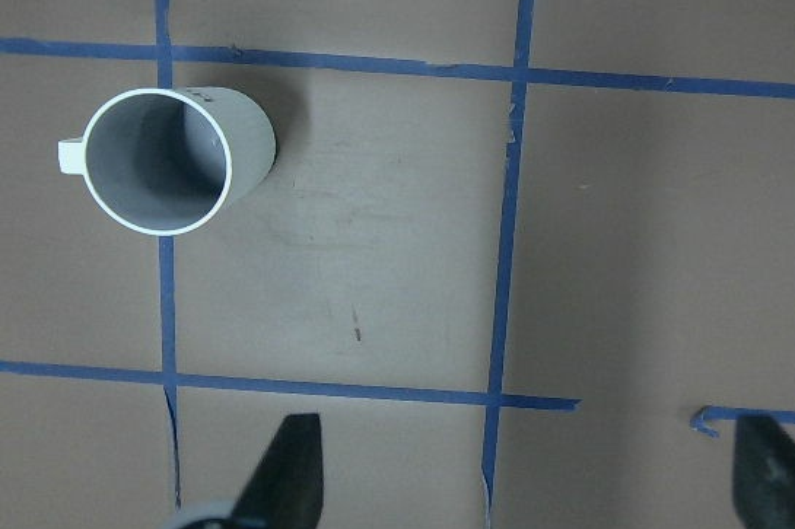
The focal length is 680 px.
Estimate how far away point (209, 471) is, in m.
0.517
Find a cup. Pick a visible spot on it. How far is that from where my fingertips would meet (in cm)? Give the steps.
Where the fingertips would meet: pixel (523, 431), depth ≈ 16.0 cm
Cup: pixel (164, 158), depth ≈ 45.5 cm
Ahead = object depth − fingertip depth = 45.5 − 16.0 = 29.5 cm
Right of the fingertips ≈ -21.9 cm
Down from the fingertips ≈ -7.8 cm
Distance = √(ahead² + right² + down²) = √(29.5² + (-21.9)² + (-7.8)²) = 37.6 cm
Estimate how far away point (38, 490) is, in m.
0.520
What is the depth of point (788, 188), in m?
0.470
